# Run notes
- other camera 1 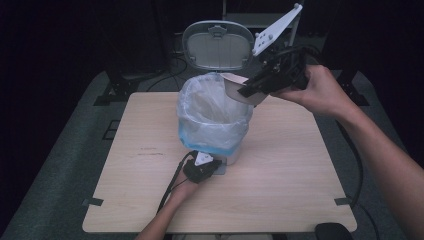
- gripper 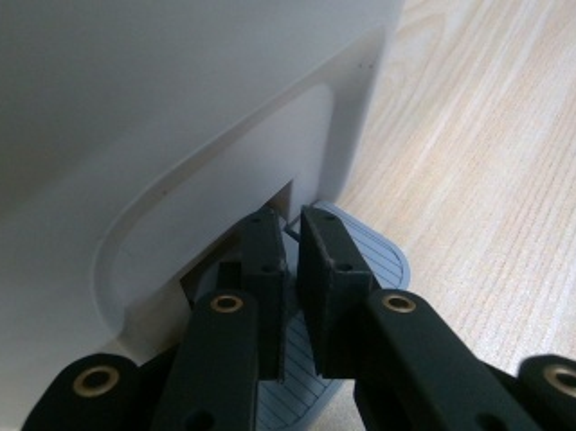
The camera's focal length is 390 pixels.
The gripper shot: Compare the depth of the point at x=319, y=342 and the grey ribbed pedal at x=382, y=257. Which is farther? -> grey ribbed pedal at x=382, y=257
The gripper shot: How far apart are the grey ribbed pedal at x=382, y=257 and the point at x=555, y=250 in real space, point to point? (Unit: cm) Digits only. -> 6.6
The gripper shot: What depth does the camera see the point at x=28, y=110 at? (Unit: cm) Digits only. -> 4.0
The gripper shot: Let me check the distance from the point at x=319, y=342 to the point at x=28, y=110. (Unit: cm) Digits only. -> 6.1
